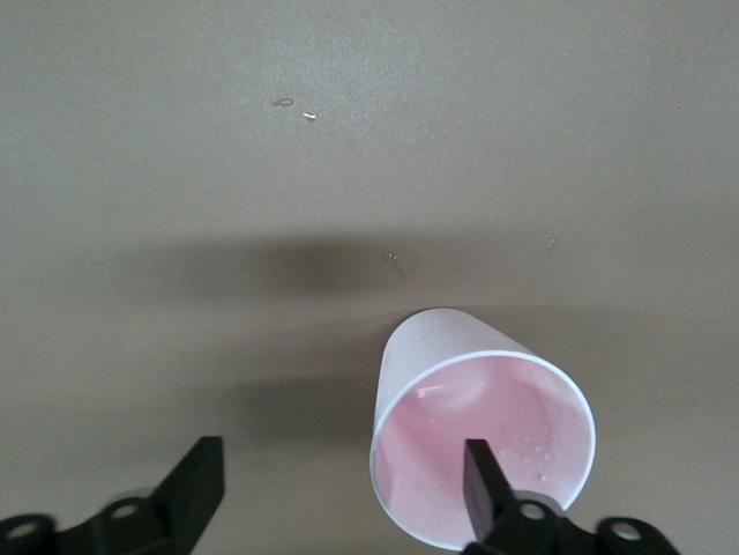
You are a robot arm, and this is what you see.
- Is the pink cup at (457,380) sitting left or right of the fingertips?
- right
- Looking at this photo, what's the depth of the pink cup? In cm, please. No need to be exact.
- 23 cm
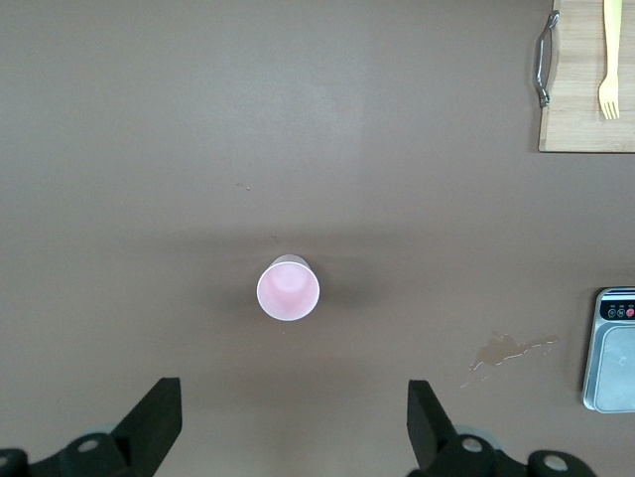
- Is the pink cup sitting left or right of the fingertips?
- left
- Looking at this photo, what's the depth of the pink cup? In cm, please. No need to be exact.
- 55 cm
